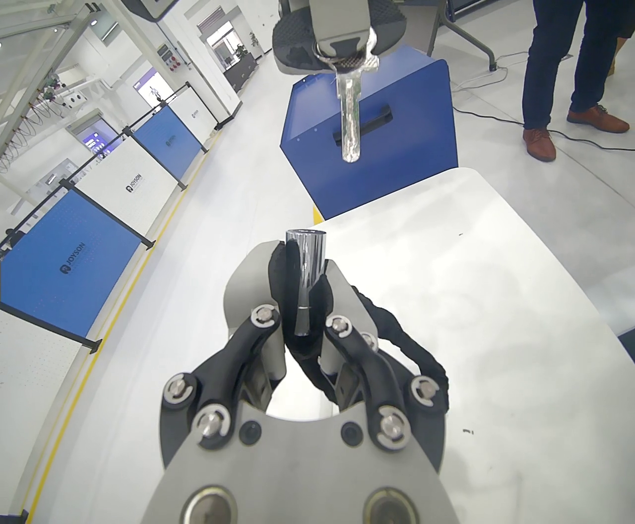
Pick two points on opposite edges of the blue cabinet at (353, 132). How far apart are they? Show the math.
Real size ≈ 41.0 cm
Edge pixels: (287, 160), (451, 93)
Size in the image = sqrt((451 - 287)^2 + (160 - 93)^2) = 177 px
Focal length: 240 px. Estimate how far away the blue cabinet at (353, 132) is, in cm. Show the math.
Depth = focal length * real size / size in the image = 240 * 41.0 / 177 = 55.6 cm
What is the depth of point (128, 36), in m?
4.119
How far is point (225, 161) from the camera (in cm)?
383.2
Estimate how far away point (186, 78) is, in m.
4.922
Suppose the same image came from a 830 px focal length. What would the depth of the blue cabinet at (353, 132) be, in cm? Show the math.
Depth = focal length * real size / size in the image = 830 * 41.0 / 177 = 192.3 cm
